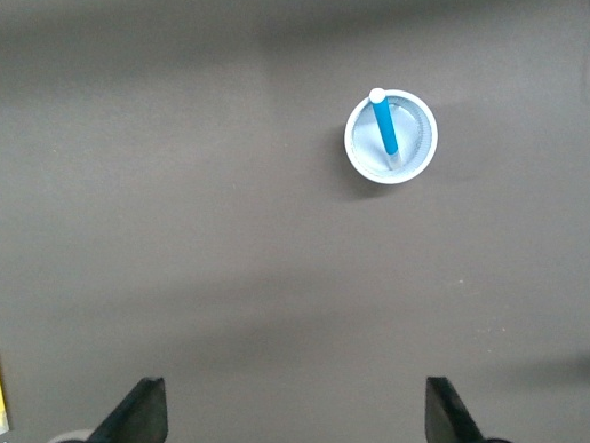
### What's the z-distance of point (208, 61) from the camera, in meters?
0.543m.

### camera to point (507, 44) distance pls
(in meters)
0.497m.

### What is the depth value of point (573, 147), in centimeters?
50.5cm.

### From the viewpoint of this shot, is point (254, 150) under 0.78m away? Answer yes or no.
Yes.

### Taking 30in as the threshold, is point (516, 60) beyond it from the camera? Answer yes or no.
No.

